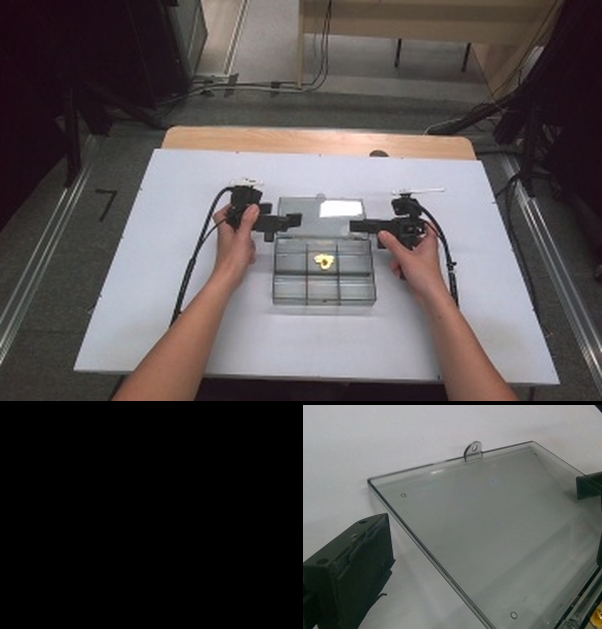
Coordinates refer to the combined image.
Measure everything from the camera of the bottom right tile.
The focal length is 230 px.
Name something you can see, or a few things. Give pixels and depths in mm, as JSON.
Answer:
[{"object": "lid", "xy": [495, 523], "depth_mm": 168}]

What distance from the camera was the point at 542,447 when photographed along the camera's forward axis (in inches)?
10.05

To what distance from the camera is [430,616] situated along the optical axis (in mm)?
118

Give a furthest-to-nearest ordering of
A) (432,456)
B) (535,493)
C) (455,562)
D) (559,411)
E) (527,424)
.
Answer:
(559,411), (527,424), (535,493), (432,456), (455,562)

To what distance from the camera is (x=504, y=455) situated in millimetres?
216

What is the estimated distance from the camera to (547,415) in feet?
1.00

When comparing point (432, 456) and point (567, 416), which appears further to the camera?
point (567, 416)

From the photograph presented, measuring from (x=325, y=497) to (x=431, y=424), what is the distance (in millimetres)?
109

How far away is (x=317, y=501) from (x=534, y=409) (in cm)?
28.8

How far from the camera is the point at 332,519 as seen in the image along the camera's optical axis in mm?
124

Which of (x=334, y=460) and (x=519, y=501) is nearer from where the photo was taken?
(x=334, y=460)

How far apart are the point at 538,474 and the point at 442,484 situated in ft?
0.37

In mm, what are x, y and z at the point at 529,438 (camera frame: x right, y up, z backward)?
(90, 91, -254)

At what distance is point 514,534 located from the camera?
170 millimetres

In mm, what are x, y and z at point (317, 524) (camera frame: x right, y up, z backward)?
(-69, -4, -120)

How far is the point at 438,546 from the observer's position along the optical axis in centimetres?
14.0

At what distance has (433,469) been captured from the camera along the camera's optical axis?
0.560 feet

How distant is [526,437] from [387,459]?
0.17 metres
